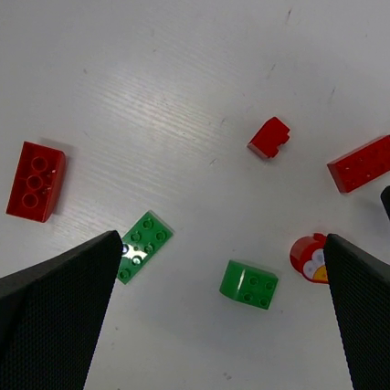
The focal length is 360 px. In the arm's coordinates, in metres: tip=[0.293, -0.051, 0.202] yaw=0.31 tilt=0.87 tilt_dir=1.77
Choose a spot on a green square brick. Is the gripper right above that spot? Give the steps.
Green square brick: at (250, 284)
Going straight down, the gripper lands at: (202, 211)
Offset right in the picture ~ 0.044 m
Offset up in the picture ~ -0.067 m
Picture right, in the arm's axes = (cos(yaw), sin(yaw)) = (cos(0.31), sin(0.31)) = (0.952, 0.305)
Picture up, in the arm's axes = (-sin(yaw), cos(yaw)) = (-0.305, 0.952)
Move = offset right * picture right + offset up * picture up = 0.044 * (0.952, 0.305) + (-0.067) * (-0.305, 0.952) = (0.062, -0.050) m
New position = tip + move = (0.293, -0.051) + (0.062, -0.050) = (0.355, -0.101) m
Length of the move = sqrt(0.062**2 + (-0.050)**2) = 0.080 m
Lined up (within 0.02 m)? 0.080 >= 0.02, so no
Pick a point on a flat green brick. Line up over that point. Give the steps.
Flat green brick: at (143, 245)
Going straight down, the gripper lands at: (202, 211)
Offset right in the picture ~ -0.054 m
Offset up in the picture ~ -0.032 m
Picture right, in the arm's axes = (cos(yaw), sin(yaw)) = (cos(0.31), sin(0.31)) = (0.952, 0.305)
Picture up, in the arm's axes = (-sin(yaw), cos(yaw)) = (-0.305, 0.952)
Move = offset right * picture right + offset up * picture up = -0.054 * (0.952, 0.305) + (-0.032) * (-0.305, 0.952) = (-0.042, -0.047) m
New position = tip + move = (0.293, -0.051) + (-0.042, -0.047) = (0.251, -0.098) m
Length of the move = sqrt((-0.042)**2 + (-0.047)**2) = 0.063 m
Lined up already (within 0.02 m)? 0.063 >= 0.02, so no
